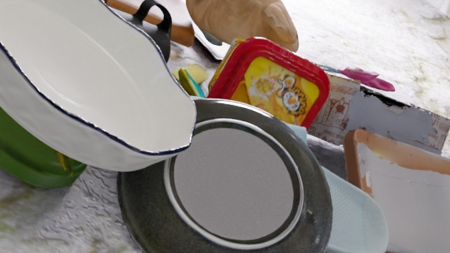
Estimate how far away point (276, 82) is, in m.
0.754
